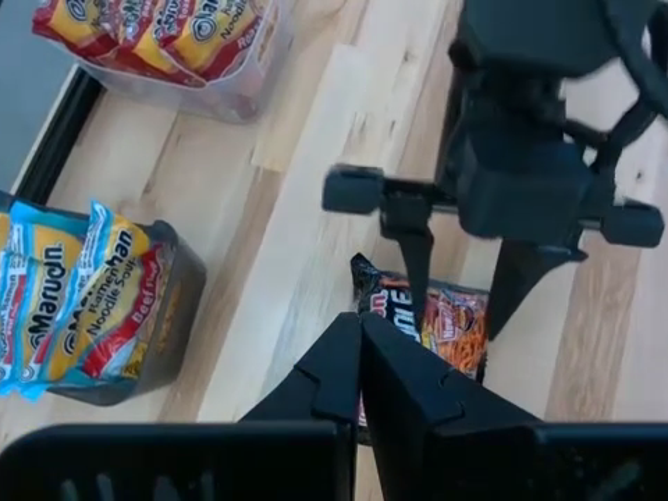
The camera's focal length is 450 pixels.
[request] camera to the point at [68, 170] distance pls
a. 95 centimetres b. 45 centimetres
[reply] b. 45 centimetres
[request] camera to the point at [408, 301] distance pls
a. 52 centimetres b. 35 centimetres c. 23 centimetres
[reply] b. 35 centimetres
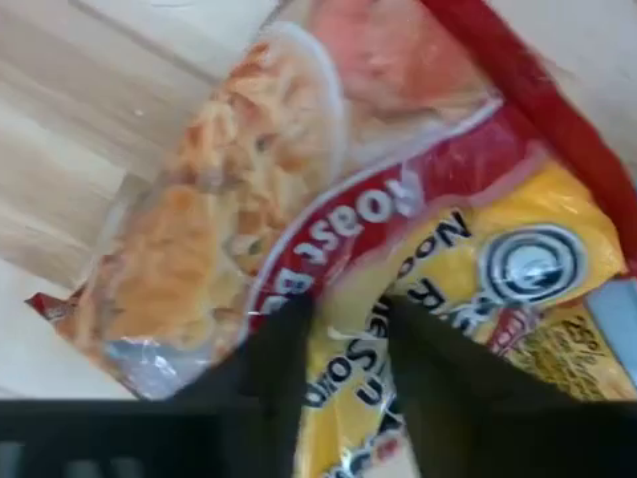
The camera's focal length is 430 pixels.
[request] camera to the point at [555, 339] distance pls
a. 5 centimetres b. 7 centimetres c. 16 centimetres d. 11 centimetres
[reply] d. 11 centimetres
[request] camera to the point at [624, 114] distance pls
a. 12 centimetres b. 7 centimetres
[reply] a. 12 centimetres
